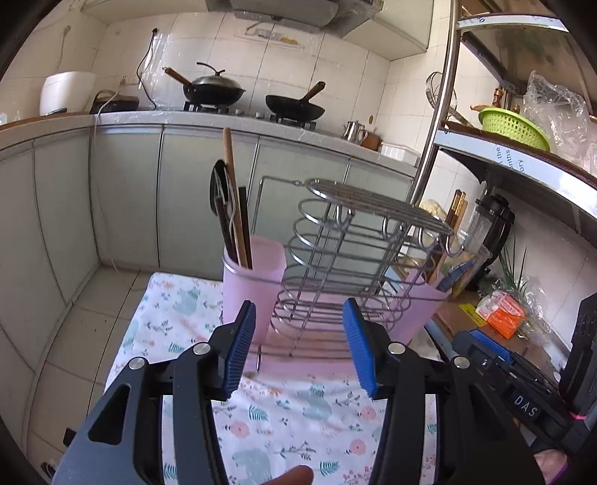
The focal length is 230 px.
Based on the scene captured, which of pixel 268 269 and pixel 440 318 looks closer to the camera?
pixel 268 269

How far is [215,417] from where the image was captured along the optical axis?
19.2cm

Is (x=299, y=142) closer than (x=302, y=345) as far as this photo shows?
No

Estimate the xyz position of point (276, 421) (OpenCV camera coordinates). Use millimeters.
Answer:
(-27, 203, 209)

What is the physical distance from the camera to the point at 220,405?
0.680 ft

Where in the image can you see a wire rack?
(346, 261)

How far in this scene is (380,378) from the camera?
6.7 cm

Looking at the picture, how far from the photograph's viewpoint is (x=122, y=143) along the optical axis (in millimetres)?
655

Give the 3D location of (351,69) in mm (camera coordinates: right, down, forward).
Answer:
(342, -1171, 1172)

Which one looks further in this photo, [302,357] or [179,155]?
[179,155]

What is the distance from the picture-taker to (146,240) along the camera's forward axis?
2.899 feet

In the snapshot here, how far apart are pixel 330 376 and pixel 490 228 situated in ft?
1.984

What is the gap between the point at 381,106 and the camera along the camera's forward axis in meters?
1.296

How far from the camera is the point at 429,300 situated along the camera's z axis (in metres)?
0.241

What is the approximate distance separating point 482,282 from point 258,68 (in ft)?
5.028

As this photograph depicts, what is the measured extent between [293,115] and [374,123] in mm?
580

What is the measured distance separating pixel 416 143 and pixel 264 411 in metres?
1.265

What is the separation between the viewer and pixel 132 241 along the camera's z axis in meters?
0.868

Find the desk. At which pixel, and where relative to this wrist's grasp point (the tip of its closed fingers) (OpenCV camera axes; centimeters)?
(298,417), offset (-0.1, 17.0, 8.8)

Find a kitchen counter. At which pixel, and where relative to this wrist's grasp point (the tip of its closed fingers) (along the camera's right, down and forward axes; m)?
(186, 119), offset (-0.424, -0.508, 0.559)

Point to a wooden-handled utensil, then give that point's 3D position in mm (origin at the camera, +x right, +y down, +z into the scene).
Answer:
[233, 194], at (-60, -47, 200)

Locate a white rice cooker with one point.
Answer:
(65,91)
